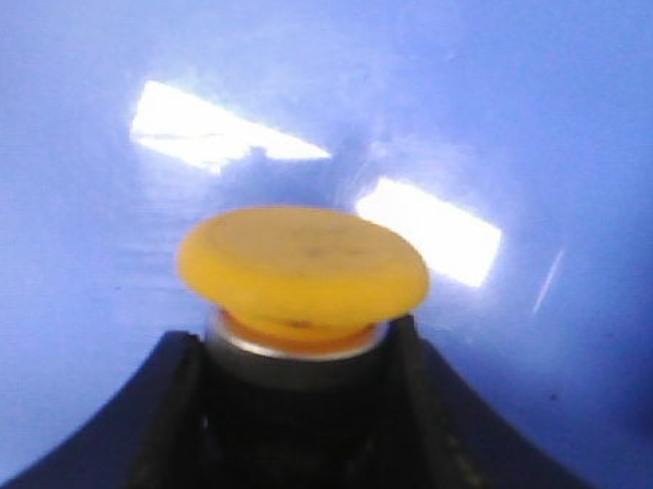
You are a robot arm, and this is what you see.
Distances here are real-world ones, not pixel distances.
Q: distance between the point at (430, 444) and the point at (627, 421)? about 109 mm
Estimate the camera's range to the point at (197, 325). about 178 mm
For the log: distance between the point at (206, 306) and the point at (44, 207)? about 47 mm
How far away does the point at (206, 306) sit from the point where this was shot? about 179 mm
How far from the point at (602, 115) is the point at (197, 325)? about 110 mm
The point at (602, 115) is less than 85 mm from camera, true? no
